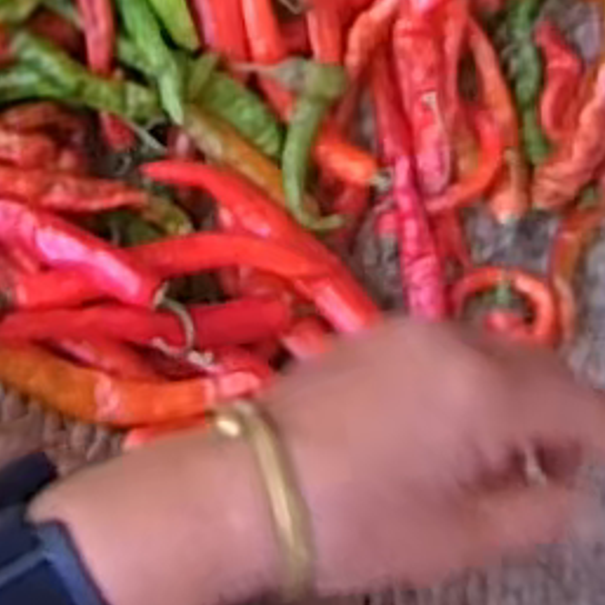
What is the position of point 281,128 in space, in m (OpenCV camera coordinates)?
(-0.008, -0.062, 0.509)

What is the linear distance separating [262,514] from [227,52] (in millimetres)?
208

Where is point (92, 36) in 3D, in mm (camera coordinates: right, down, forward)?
(-72, -91, 491)

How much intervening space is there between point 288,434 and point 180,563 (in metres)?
0.044

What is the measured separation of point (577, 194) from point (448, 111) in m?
0.056

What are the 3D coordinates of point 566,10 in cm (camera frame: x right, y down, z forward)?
(10.0, -11.0, 54.7)

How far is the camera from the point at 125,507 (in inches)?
13.96

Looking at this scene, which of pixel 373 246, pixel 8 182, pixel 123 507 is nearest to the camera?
pixel 123 507

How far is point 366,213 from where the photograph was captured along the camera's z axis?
20.71 inches

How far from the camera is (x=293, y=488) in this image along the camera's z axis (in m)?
0.355

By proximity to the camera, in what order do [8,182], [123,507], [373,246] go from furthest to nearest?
[373,246] → [8,182] → [123,507]

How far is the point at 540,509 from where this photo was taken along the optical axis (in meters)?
0.384

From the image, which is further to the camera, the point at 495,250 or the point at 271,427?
the point at 495,250

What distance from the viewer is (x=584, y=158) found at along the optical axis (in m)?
0.518

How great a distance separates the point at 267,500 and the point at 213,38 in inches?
8.25

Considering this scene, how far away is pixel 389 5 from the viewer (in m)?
0.515

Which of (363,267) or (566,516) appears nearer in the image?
(566,516)

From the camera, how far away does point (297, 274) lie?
49.8 centimetres

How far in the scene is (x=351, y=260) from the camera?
0.530 meters

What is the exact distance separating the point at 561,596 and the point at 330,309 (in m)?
0.129

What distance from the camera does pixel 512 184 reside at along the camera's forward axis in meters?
0.524

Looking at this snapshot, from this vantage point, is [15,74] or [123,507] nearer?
[123,507]

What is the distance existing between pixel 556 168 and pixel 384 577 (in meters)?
0.208
